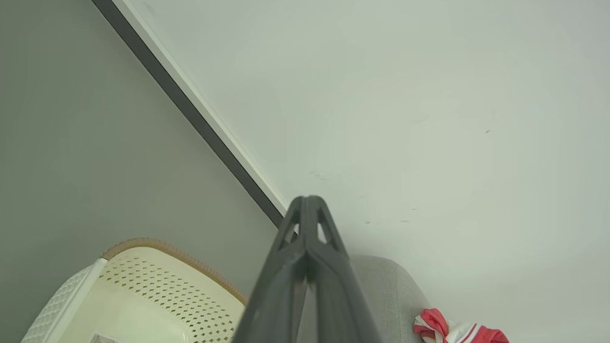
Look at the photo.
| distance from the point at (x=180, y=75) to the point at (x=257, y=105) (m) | 0.172 |
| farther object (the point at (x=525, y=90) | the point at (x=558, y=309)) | point at (x=558, y=309) |
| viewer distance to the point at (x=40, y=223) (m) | 0.394 |
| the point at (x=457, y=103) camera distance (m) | 0.592 |
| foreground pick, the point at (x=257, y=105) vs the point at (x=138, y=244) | point at (x=138, y=244) |
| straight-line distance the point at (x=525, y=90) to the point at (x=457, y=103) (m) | 0.119 |
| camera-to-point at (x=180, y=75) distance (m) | 0.636 |
